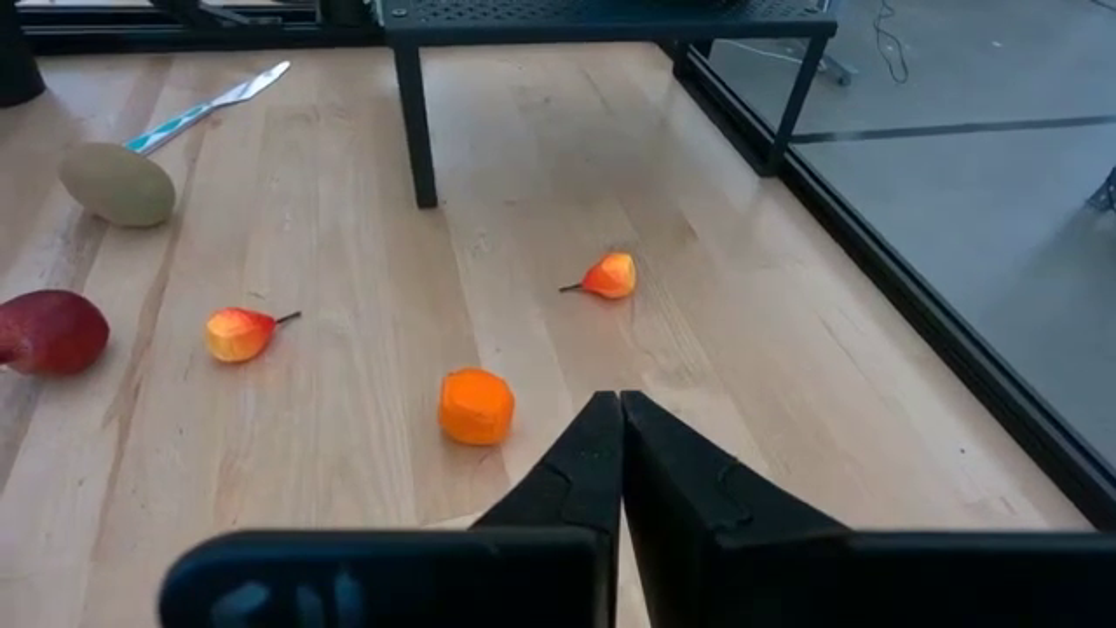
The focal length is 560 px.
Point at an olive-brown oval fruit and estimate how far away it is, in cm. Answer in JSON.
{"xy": [114, 180], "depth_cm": 37.1}
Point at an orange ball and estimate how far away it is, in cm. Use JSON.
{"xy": [478, 400], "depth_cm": 28.6}
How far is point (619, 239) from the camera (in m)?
0.434
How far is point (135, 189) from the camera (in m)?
0.377
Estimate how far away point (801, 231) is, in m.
0.463
